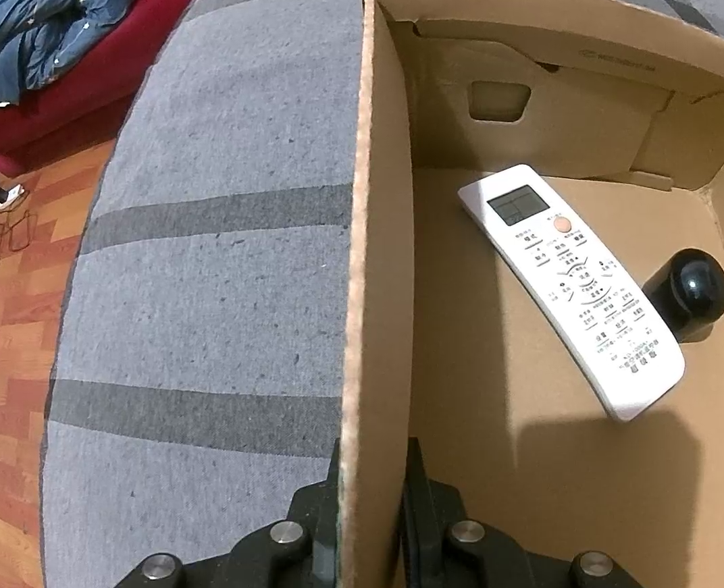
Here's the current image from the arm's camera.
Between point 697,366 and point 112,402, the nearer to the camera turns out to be point 697,366.
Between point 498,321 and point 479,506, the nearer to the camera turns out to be point 479,506.
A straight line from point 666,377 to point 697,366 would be 1.9 inches long.
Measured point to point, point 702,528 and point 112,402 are 12.6 inches apart.
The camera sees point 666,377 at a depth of 5.5 inches.
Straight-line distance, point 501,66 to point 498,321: 4.6 inches.
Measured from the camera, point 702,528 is 5.0 inches away.
